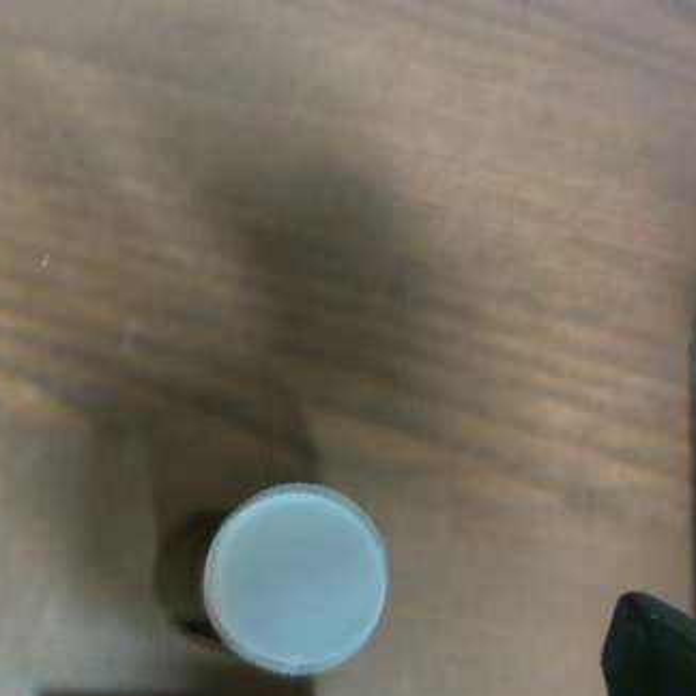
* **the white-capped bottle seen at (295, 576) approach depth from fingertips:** 0.020 m
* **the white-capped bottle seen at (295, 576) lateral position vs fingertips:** Right 0.006 m
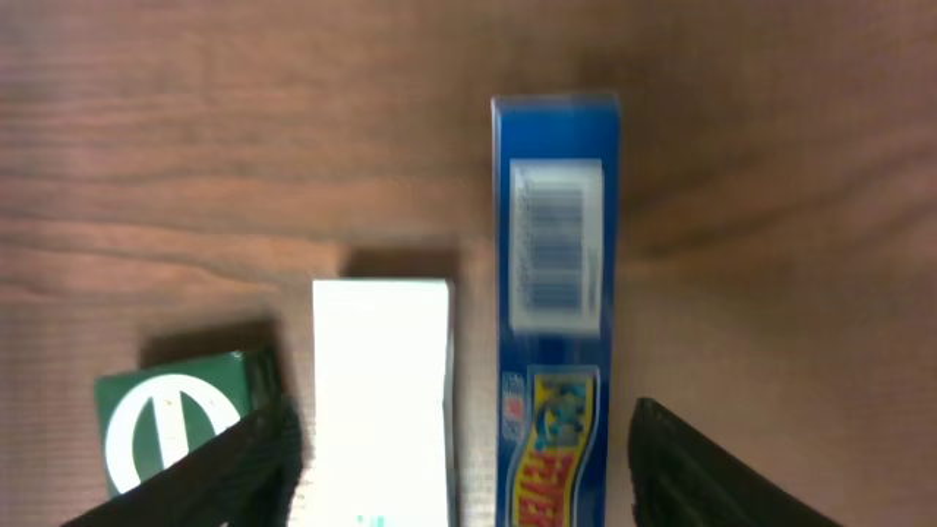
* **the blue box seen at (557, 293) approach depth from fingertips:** 0.014 m
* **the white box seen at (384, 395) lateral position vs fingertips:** Left 0.030 m
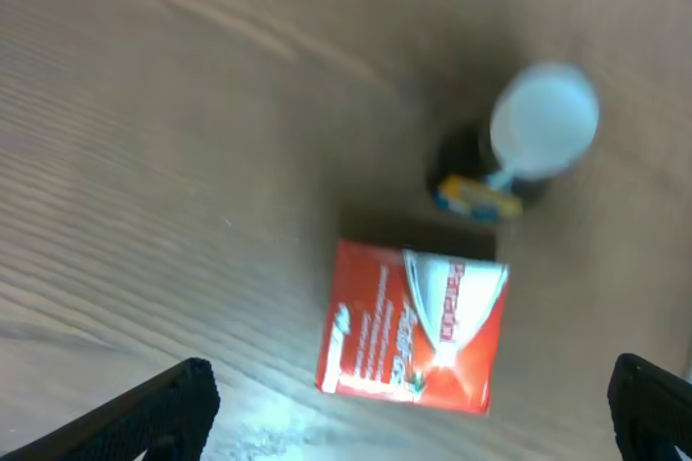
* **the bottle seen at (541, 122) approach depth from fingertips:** 0.061 m
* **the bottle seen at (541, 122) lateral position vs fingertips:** Right 0.044 m
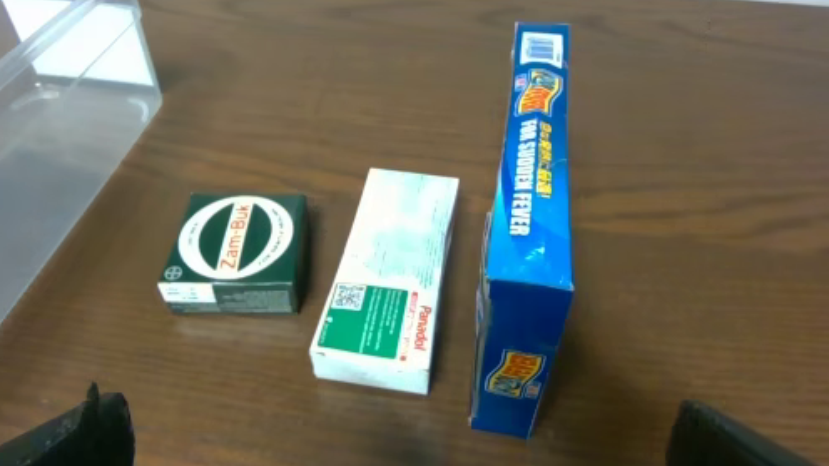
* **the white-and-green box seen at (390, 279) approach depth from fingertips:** 0.148 m
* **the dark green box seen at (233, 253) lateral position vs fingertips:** Left 0.081 m
